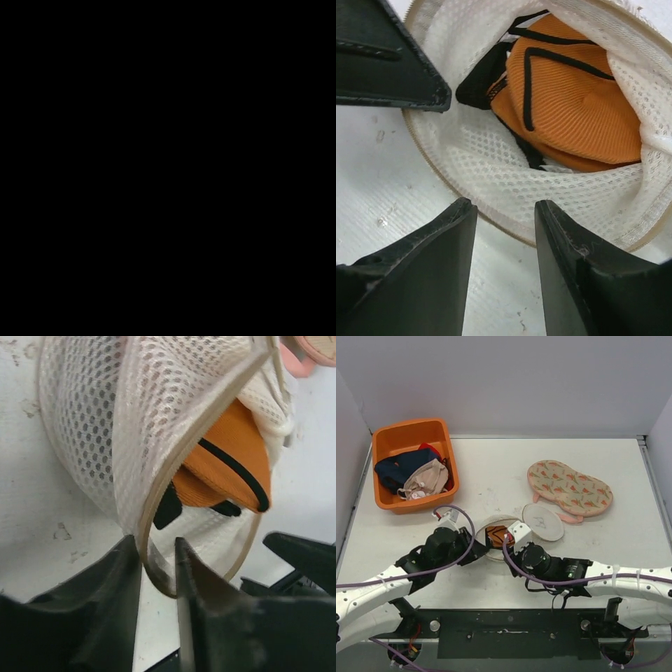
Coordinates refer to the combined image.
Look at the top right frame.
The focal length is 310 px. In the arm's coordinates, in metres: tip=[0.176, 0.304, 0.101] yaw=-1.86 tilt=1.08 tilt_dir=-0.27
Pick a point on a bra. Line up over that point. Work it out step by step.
Bra: pixel (573, 98)
Where the gripper would land: (505, 207)
Offset right in the image ~ 0.041 m
Offset up in the image ~ 0.066 m
Image right, in the arm's axes = (cos(yaw), sin(yaw)) = (cos(-1.86), sin(-1.86)) = (-0.285, -0.958)
Image up, in the arm's axes = (-sin(yaw), cos(yaw)) = (0.958, -0.285)
Move = offset right * image right + offset up * image up = 0.041 * (-0.285, -0.958) + 0.066 * (0.958, -0.285) = (0.052, -0.058) m
New position = tip + move = (0.176, 0.304) + (0.052, -0.058) = (0.228, 0.246) m
Length of the move = sqrt(0.052**2 + (-0.058)**2) = 0.078 m
Lined up before moving (within 0.02 m)? 0.078 >= 0.02, so no
